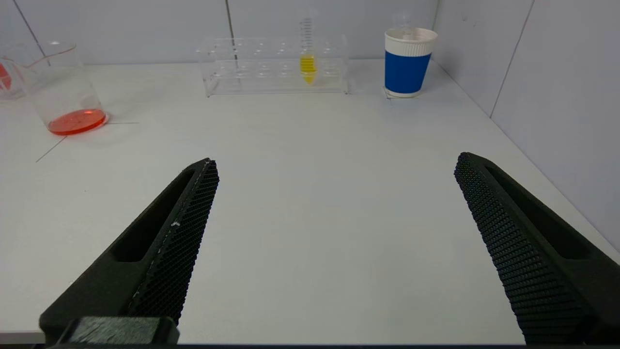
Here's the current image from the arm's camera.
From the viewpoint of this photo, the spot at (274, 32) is 631 millimetres away.
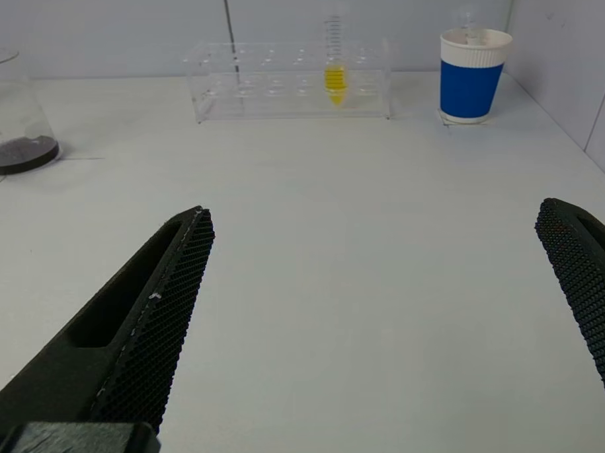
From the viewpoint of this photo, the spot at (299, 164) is 440 millimetres away.
